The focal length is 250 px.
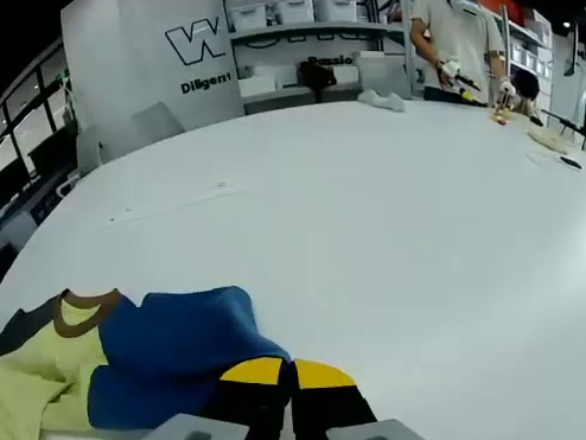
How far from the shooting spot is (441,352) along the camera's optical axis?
14.3 cm

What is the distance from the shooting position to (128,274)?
0.260 metres

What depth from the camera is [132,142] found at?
2.045m

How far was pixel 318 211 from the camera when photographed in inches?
12.15

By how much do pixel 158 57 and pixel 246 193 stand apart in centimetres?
248.6

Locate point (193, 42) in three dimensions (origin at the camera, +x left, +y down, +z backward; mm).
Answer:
(929, -1778, -1851)

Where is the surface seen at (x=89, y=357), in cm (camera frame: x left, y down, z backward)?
(20.4, 13.3, -15.9)

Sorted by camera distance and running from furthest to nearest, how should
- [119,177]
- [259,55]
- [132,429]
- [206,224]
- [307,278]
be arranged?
[259,55]
[119,177]
[206,224]
[307,278]
[132,429]

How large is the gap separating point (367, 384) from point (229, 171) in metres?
0.417

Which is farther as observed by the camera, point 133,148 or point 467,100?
point 133,148

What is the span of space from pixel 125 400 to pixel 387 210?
1.109 ft

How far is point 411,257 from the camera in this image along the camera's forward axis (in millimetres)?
226

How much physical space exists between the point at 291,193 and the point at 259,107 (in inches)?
70.55

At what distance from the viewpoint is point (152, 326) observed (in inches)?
7.24

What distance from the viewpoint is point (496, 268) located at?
19.2 centimetres

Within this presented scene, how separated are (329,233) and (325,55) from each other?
2.565 metres

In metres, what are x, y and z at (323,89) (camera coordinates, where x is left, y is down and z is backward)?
(-0.244, -1.035, -1.777)

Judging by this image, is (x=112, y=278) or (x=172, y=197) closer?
(x=112, y=278)

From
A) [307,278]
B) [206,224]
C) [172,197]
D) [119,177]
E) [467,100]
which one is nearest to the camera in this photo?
[307,278]

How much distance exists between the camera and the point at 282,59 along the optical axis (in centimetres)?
211.0

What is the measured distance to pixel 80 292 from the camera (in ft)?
0.793

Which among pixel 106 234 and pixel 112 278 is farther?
pixel 106 234

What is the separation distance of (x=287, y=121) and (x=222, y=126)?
263 mm
